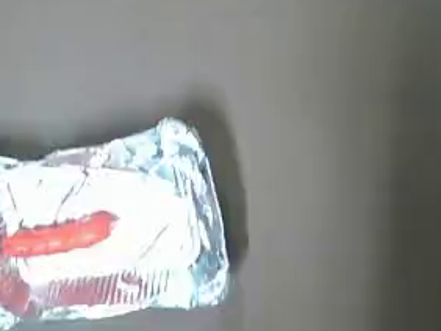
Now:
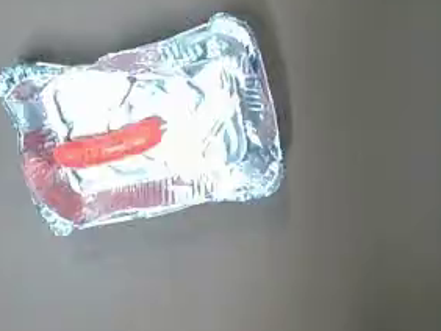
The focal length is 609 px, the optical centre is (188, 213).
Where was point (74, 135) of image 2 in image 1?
[23, 225]
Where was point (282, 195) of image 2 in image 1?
[231, 303]
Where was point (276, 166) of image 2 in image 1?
[223, 273]
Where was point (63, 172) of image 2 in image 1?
[9, 263]
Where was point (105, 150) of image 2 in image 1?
[53, 243]
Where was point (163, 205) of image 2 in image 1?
[111, 303]
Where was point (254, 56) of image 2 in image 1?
[202, 163]
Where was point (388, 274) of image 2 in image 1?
out of view
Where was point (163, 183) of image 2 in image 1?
[112, 280]
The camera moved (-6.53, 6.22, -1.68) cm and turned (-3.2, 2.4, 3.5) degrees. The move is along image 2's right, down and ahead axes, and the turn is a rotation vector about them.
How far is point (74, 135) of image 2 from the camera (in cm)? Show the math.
In image 1: (23, 225)
Lens distortion: small
Without the rotation = (23, 225) rotated by (3.2, -2.4, -3.5) degrees = (-5, 202)
Parallax in x = -5 - 74 = -79 px
Pixels from centre = -5 - 188 = -193 px
Depth = (focal length × move right - pixels from centre × move ahead) / parallax = (609 × (-6.53) - (-193) × (-1.68)) / (-79) = (-3976.77 - 324.24) / (-79) = -4301.01 / (-79) = 54.4 cm
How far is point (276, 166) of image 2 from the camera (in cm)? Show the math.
In image 1: (223, 273)
Lens distortion: small
Without the rotation = (223, 273) rotated by (3.2, -2.4, -3.5) degrees = (200, 237)
Parallax in x = 200 - 276 = -76 px
Pixels from centre = 200 - 188 = 12 px
Depth = (focal length × move right - pixels from centre × move ahead) / parallax = (609 × (-6.53) - 12 × (-1.68)) / (-76) = (-3976.77 - (-20.16)) / (-76) = -3956.61 / (-76) = 52.1 cm
